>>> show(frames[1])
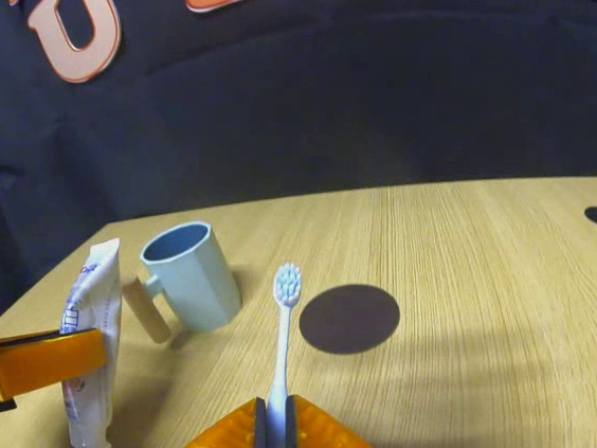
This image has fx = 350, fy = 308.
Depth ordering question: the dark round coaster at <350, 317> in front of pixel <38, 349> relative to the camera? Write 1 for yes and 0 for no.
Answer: 0
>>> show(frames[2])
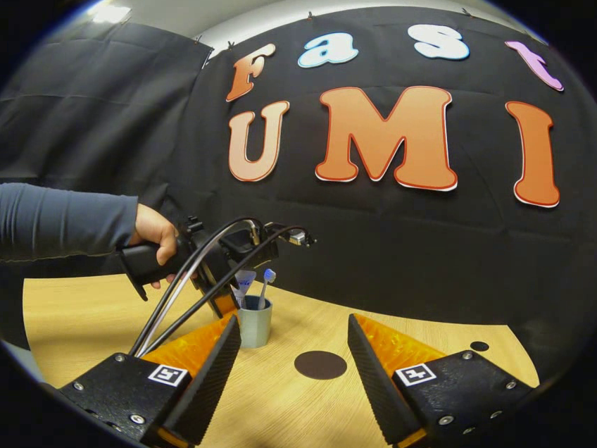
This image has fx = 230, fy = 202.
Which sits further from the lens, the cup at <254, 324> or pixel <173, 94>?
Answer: pixel <173, 94>
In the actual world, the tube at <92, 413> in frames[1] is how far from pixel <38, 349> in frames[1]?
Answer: 6.9 centimetres
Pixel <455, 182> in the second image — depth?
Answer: 40.0 centimetres
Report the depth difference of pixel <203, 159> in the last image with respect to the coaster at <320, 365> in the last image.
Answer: 52.2 centimetres
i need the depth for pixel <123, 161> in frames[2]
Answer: 73.8 centimetres
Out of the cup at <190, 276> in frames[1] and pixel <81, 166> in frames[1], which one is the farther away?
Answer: pixel <81, 166> in frames[1]
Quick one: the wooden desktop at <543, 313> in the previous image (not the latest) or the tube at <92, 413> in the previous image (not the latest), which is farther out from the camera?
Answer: the wooden desktop
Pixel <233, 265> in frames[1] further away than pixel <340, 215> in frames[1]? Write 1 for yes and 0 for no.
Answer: 0
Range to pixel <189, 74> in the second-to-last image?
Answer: 48.0 centimetres
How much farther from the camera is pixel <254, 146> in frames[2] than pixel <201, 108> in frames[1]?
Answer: 19.5 centimetres
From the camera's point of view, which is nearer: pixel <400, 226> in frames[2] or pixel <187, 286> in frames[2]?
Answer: pixel <400, 226> in frames[2]
